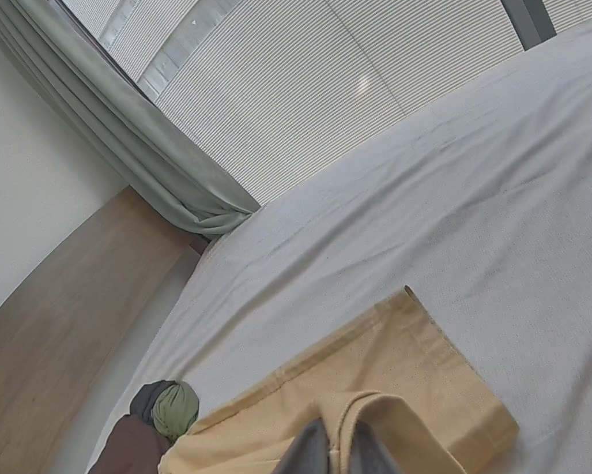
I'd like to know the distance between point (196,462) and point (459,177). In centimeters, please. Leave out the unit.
57.5
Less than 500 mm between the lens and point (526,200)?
yep
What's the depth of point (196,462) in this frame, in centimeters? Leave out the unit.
31.5
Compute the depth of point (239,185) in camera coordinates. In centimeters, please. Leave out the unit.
133.9
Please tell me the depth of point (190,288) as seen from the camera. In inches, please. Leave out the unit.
44.0
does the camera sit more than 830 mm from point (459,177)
nope
